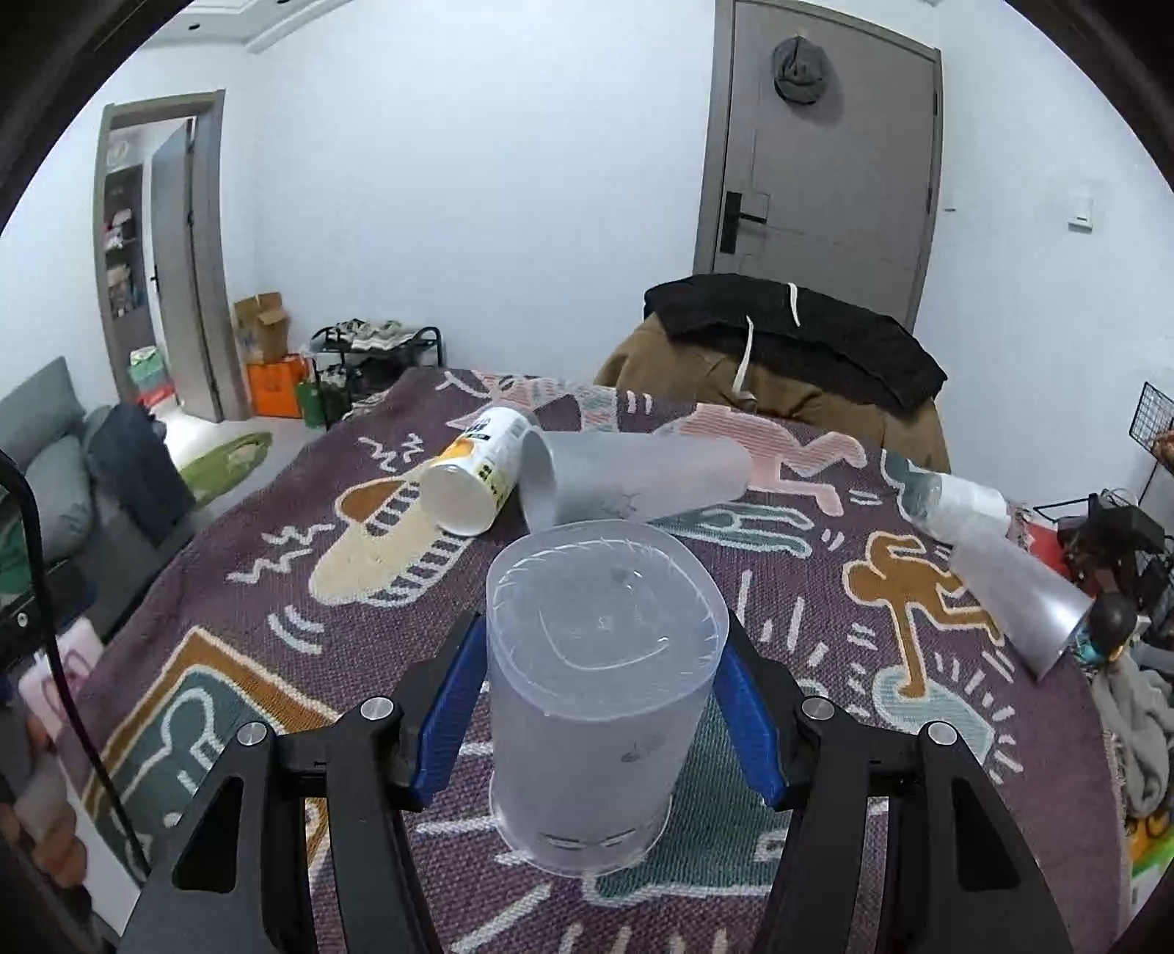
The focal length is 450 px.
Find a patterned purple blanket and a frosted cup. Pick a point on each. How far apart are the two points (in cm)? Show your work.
Patterned purple blanket: pixel (295, 610), depth ~ 25.9 cm
Frosted cup: pixel (577, 475), depth ~ 29.1 cm
Offset in the image plane ~ 21.7 cm
Depth offset = 29.1 - 25.9 = 3.2 cm
Total distance = sqrt(offset in the image plane**2 + depth offset**2) = sqrt(21.7**2 + 3.2**2) = 21.9 cm
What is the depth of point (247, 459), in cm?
177.4
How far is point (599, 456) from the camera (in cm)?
30.5
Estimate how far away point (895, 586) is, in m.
0.31
